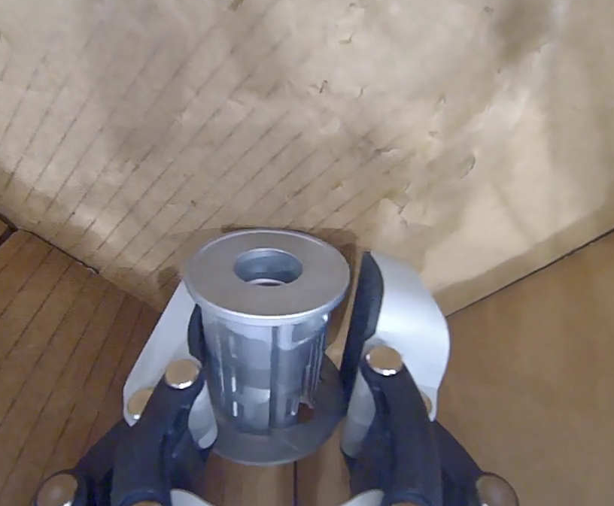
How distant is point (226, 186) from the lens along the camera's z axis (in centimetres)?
11.1

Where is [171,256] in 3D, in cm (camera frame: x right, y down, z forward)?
(-4.8, 0.2, 12.9)

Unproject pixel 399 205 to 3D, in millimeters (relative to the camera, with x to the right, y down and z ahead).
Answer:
(30, -15, 117)

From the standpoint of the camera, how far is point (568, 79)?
93 millimetres

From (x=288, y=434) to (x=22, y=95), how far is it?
12.1 centimetres

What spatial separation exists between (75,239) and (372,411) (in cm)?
11.1

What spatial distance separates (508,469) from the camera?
0.358 ft

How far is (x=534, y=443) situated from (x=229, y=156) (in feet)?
0.411

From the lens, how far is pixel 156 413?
0.240ft

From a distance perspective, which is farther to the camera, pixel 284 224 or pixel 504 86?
pixel 284 224

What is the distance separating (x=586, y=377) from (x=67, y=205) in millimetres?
170

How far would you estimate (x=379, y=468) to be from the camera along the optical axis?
7.2cm

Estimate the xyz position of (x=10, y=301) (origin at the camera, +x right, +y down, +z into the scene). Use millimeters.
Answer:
(-90, 15, 106)

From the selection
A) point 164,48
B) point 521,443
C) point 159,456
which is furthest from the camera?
point 521,443

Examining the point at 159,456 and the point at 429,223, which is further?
the point at 429,223

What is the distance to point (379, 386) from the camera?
8.0 cm

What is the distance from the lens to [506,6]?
0.082m

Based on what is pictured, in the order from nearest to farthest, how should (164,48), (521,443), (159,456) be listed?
(159,456) < (164,48) < (521,443)

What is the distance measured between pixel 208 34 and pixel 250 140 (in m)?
0.028

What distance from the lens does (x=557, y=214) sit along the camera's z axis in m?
0.120

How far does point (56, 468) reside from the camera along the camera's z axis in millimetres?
94

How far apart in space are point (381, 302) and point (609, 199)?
3.44 inches
